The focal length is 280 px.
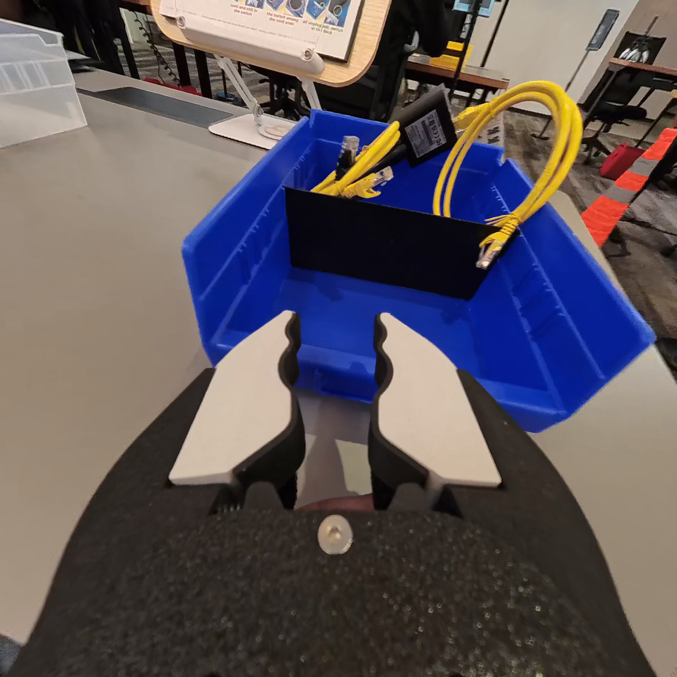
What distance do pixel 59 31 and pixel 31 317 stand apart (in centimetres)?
161.8

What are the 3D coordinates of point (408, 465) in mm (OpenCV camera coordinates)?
(16, 29, 65)

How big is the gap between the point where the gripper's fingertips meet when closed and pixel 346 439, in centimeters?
8.5

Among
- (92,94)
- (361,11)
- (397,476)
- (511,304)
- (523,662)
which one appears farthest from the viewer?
(92,94)

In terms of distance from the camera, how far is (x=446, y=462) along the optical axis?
6.5cm

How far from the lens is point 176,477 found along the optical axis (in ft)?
0.201

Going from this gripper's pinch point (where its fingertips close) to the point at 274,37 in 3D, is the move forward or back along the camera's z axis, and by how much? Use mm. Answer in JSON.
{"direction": "forward", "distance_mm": 234}

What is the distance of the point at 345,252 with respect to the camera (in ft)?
0.870

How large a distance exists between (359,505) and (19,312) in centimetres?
27.5

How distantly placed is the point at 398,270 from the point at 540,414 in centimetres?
16.8

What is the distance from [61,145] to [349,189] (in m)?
0.452

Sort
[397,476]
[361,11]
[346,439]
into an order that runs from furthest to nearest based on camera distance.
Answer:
[361,11] → [346,439] → [397,476]

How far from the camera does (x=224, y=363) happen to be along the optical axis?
0.305 ft

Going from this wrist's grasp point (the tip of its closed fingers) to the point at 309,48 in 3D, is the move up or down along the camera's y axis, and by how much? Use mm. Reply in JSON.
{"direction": "up", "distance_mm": 355}

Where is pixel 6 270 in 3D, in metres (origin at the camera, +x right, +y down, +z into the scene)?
(-0.273, -0.055, 0.233)

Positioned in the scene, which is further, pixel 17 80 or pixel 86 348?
pixel 17 80

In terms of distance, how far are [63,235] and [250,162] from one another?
0.280 m

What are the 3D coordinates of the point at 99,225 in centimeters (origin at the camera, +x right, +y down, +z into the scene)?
(-24.4, -11.5, 29.0)

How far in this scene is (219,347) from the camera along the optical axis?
155mm

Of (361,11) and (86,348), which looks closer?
(86,348)

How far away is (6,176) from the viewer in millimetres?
326

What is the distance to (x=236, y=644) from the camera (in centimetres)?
3.8

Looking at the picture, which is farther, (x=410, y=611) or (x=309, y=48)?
(x=309, y=48)

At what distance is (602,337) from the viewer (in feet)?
0.474

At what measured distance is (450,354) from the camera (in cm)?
23.9

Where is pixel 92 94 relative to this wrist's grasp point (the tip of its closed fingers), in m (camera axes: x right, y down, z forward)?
(-0.478, -0.463, 0.408)

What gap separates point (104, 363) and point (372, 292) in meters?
0.218
